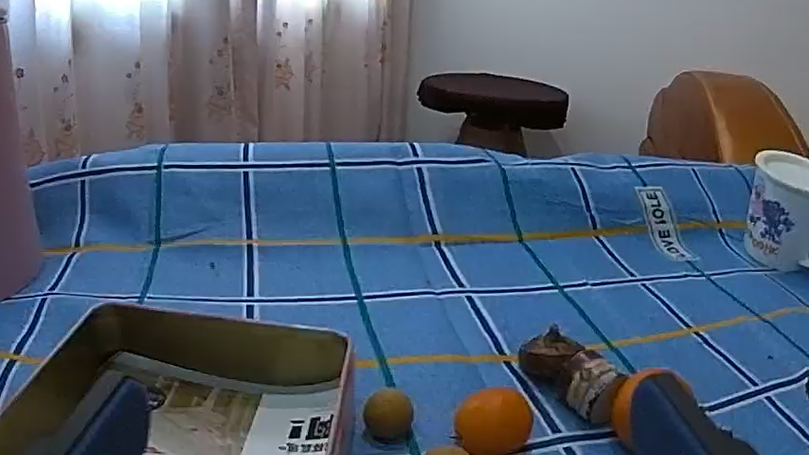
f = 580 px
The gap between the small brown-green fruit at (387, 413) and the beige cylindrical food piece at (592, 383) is 9 cm.
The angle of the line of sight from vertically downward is 66°.
